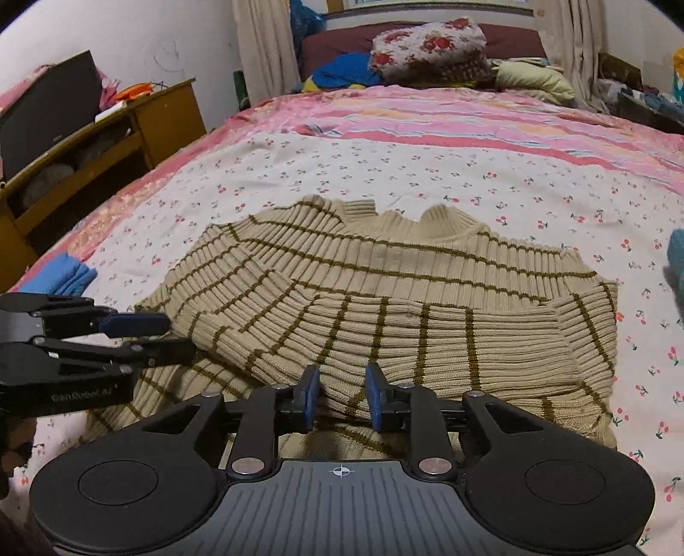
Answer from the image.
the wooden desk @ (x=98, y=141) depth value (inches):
35
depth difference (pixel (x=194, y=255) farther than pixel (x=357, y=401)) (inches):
4
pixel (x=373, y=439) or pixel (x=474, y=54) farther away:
pixel (x=474, y=54)
